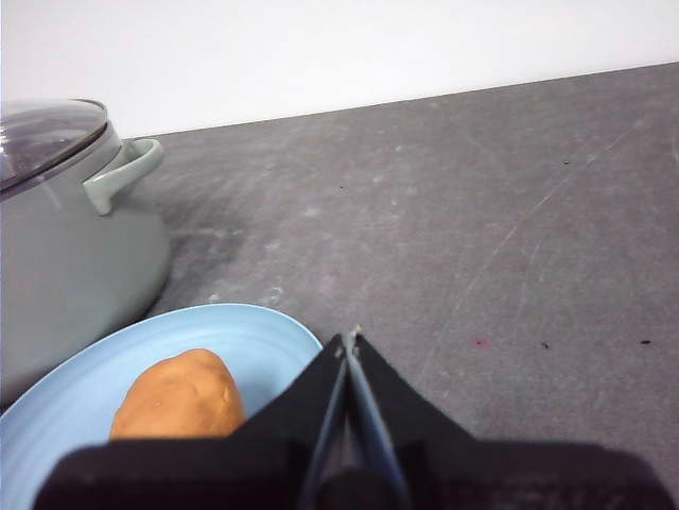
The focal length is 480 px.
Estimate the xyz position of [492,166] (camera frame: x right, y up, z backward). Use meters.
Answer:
(0.147, 0.089, -0.486)

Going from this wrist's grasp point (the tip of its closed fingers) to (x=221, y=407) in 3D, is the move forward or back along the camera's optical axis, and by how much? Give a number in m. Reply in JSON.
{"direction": "forward", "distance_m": 0.088}

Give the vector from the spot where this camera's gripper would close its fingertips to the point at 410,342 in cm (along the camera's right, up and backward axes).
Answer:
(3.9, -3.0, -16.8)

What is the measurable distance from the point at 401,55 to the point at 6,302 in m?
0.598

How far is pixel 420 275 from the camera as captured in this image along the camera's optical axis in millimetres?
358

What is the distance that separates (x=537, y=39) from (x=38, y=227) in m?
0.647

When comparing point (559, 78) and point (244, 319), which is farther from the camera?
point (559, 78)

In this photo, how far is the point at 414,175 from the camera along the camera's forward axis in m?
0.503

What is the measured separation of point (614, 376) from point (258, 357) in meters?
0.207

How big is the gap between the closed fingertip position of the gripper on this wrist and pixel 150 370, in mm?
152

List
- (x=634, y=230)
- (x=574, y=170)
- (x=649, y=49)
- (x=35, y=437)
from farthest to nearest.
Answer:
(x=649, y=49) → (x=574, y=170) → (x=634, y=230) → (x=35, y=437)

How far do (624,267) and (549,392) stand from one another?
12.2 cm

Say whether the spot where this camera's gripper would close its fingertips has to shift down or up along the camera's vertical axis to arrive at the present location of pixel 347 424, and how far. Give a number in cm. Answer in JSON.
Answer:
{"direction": "down", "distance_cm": 1.8}

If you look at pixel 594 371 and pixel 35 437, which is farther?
pixel 35 437

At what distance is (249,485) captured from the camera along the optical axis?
0.052 m

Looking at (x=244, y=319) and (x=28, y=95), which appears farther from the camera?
(x=28, y=95)

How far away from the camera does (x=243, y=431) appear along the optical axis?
8.1 centimetres

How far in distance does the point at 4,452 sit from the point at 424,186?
1.269 ft

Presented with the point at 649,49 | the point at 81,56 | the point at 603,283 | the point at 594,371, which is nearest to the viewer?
the point at 594,371

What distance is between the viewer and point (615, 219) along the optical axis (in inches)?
14.50

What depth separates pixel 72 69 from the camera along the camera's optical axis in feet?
2.585

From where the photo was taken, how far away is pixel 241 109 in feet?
2.587

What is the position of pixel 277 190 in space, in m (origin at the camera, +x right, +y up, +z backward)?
(-0.080, 0.071, -0.540)

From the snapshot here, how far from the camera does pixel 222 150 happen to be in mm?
697

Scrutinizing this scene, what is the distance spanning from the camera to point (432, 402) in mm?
262

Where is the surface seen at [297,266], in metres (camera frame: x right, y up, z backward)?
(-0.042, -0.011, -0.402)

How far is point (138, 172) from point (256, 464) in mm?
301
